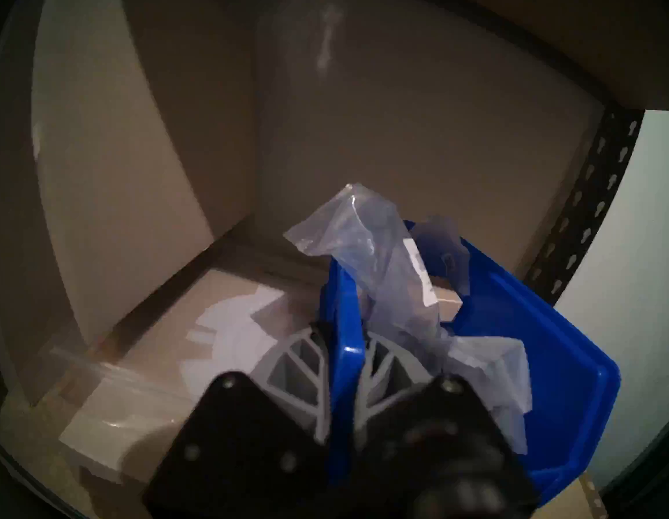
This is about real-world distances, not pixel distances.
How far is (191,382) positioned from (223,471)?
0.335 feet

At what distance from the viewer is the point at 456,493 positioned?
43 millimetres

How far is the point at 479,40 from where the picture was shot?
0.868ft

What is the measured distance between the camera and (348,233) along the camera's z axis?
0.456ft

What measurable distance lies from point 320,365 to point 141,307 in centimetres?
14.3

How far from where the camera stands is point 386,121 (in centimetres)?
31.1

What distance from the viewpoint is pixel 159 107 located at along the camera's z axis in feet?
0.422

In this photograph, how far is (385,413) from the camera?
0.069 metres

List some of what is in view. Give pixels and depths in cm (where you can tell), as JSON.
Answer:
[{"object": "white circle", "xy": [229, 326], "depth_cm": 18.5}, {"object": "bags", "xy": [376, 254], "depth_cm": 13.6}, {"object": "blue bin", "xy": [533, 326]}]

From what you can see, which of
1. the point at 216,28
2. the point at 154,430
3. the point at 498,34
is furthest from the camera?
the point at 498,34

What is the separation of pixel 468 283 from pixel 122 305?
0.748 feet

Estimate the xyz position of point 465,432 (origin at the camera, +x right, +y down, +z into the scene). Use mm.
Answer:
(29, 39, 59)

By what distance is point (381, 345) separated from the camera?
0.100m

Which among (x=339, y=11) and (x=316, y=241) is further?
(x=339, y=11)

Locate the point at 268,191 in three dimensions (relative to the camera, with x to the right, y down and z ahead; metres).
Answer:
(-0.083, -0.086, 0.351)

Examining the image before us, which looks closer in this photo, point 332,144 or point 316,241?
point 316,241

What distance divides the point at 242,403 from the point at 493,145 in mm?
367

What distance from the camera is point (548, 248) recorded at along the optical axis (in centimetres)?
34.4
